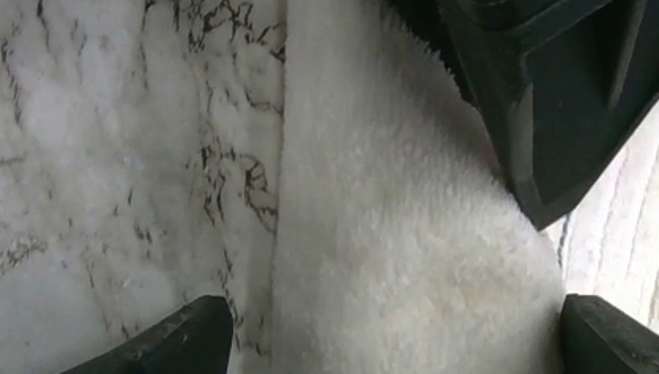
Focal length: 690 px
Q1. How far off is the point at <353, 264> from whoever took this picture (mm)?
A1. 146 millimeters

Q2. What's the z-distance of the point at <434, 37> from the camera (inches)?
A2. 5.8 inches

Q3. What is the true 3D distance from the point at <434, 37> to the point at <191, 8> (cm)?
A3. 5.7 centimeters

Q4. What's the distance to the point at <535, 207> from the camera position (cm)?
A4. 14.5 centimeters

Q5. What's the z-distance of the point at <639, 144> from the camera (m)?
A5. 0.200 meters

